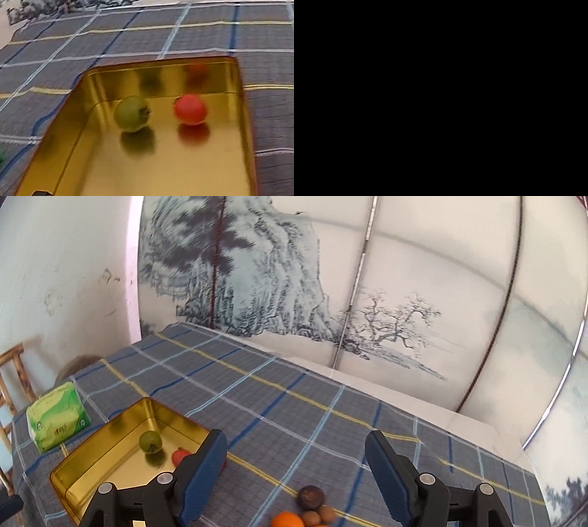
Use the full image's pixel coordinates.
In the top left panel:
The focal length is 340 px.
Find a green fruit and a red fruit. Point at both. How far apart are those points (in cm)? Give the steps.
Green fruit: at (132, 113), depth: about 33.1 cm
Red fruit: at (189, 109), depth: about 33.7 cm
Gap across the image: about 5.7 cm
Depth gap = 33.7 - 33.1 = 0.6 cm
Straight-line distance = sqrt(gap across the image^2 + depth gap^2) = sqrt(5.7^2 + 0.6^2) = 5.7 cm
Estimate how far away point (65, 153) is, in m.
0.31
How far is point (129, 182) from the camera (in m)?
0.29
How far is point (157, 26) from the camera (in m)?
0.61
